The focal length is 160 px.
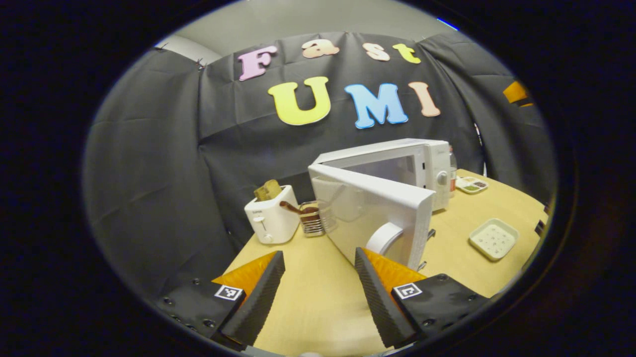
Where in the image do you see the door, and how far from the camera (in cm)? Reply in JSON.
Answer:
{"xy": [370, 213], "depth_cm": 19.1}

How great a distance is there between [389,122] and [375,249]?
908 millimetres

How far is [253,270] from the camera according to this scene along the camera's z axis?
0.320ft

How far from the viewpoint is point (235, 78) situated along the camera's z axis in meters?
0.724

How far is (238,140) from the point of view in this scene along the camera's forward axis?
0.782 meters

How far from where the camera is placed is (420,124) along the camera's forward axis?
810 millimetres

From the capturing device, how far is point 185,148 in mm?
619

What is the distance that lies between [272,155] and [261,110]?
1.008 feet

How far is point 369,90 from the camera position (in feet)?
2.569

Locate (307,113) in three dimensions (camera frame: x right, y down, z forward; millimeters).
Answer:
(-57, -420, 797)

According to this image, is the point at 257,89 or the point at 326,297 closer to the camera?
the point at 326,297

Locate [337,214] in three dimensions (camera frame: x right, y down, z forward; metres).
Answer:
(0.040, 0.081, 0.325)

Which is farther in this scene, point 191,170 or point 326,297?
point 191,170

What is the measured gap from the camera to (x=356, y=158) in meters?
0.425

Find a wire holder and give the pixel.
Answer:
(312, 218)

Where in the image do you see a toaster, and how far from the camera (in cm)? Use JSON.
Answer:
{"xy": [271, 218], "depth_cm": 48.1}

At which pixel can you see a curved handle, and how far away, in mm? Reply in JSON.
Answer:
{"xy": [383, 237], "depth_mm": 140}

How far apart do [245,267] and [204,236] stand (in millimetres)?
821

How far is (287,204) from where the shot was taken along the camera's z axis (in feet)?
1.452

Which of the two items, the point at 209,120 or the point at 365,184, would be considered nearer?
the point at 365,184

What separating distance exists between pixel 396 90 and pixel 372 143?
0.465 meters
